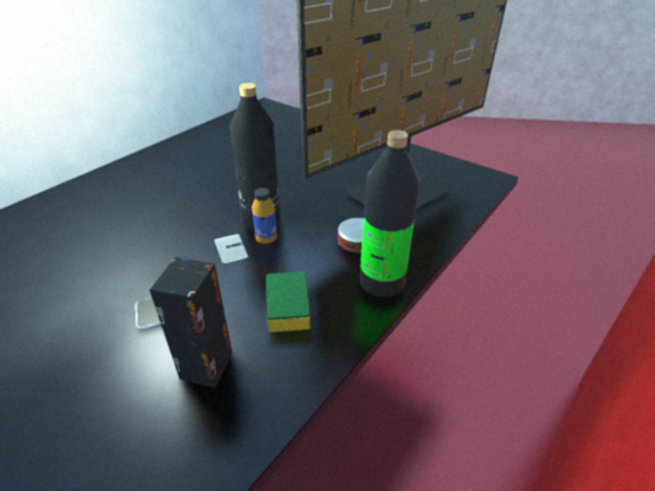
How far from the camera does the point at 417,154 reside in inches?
51.91

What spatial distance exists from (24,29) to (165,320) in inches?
31.76

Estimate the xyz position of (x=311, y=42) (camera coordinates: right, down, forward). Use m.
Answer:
(-0.027, -0.341, 0.767)

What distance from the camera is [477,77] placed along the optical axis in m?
1.12

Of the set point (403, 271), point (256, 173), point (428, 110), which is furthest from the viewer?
point (428, 110)

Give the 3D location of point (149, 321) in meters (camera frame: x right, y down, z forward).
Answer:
(-0.314, 0.135, 0.808)

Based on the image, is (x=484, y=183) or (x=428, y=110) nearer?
(x=428, y=110)

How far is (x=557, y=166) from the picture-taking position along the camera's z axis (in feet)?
8.23

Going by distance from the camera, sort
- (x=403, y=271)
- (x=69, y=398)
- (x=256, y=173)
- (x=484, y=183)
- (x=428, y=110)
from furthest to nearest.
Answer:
(x=484, y=183), (x=428, y=110), (x=256, y=173), (x=403, y=271), (x=69, y=398)

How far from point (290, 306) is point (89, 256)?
0.47m

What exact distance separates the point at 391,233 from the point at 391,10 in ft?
1.38

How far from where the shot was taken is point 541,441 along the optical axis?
4.191 feet

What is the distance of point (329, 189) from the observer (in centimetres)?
116.9

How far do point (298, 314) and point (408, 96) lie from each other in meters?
0.54

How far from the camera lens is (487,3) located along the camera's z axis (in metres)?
1.01

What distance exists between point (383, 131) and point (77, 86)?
76.5 centimetres

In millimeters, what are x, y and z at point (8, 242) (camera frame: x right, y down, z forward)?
(-693, -6, 994)

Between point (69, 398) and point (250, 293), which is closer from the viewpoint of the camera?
point (69, 398)

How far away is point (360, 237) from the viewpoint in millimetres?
955

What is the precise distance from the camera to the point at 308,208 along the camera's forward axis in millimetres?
1103

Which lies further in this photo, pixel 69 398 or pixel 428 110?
pixel 428 110

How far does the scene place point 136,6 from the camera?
46.08 inches

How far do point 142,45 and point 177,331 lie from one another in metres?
0.92
